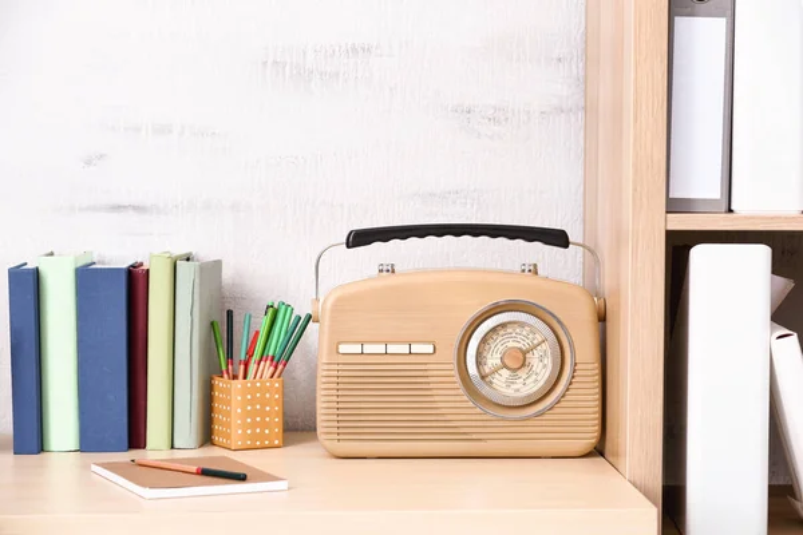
- Please determine how far apart the blue book @ <24, 359> and the dark red book @ <138, 356> are. Reply in plain English.
- Straight-line distance, the blue book @ <24, 359> to the dark red book @ <138, 356>: 12 cm.
- Please determine how far apart the radio tuning dial @ <513, 359> and the retro radio @ <458, 356> are. Reply in plain English.
- Straight-line distance, the radio tuning dial @ <513, 359> to the retro radio @ <458, 356>: 6 cm.
- Please determine how far apart point <424, 254> and the mint green book @ <59, 349> are. Tell me briefly.
- Straight-line distance, point <424, 254> to the mint green book @ <59, 349>: 43 cm.
- Please determine how far apart point <751, 26> and point <762, 377> are. Tell me briefly.
- Straight-line distance, point <751, 26> to point <762, 377>: 34 cm.
- Given 94 cm, is the retro radio @ <458, 356> nearer the camera than that? Return a boolean.
- false
- Report the depth value at the mint green book @ <59, 349>. Answer in a sentence.
- The estimated depth of the mint green book @ <59, 349> from the camera is 168 cm.
- Work out how far the radio tuning dial @ <513, 359> is from the camera's viewpoint. Answer in a sentence.
- The camera sees the radio tuning dial @ <513, 359> at a depth of 165 cm.
